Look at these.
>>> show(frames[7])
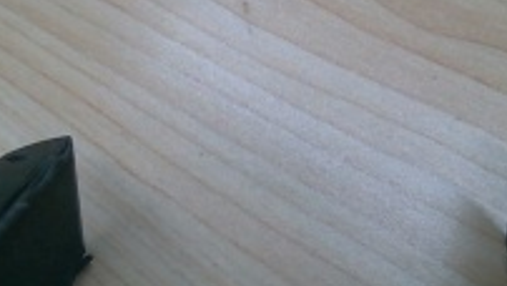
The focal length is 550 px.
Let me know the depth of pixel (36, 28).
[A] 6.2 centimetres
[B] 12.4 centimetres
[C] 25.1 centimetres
[B]
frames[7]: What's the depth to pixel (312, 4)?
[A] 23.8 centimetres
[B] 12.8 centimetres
[B]
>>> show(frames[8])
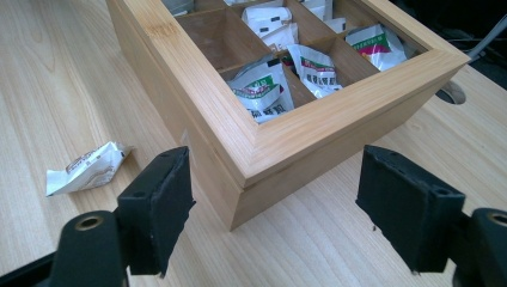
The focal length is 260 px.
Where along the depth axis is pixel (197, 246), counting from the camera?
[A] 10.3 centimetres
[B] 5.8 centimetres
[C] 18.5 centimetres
[C]
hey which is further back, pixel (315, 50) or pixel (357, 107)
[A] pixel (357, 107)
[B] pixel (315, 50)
[B]
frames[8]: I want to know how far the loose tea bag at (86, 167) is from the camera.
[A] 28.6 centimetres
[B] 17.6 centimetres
[B]
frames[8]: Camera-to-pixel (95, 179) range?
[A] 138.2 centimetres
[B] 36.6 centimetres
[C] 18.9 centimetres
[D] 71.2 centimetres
[C]
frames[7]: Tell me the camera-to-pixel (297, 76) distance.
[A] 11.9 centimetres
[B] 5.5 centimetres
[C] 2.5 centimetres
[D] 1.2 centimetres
[A]
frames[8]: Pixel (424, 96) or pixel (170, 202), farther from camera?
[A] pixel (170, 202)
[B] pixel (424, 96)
[B]
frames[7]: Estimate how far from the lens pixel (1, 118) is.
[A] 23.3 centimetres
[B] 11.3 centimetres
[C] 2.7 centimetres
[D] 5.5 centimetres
[B]
